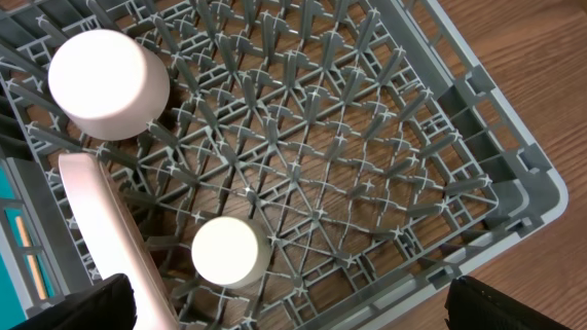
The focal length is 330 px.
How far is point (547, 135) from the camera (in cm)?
43.1
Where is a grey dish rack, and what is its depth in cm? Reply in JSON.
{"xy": [345, 57], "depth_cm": 42.7}
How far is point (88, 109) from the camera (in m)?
0.329
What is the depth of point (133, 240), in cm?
22.1
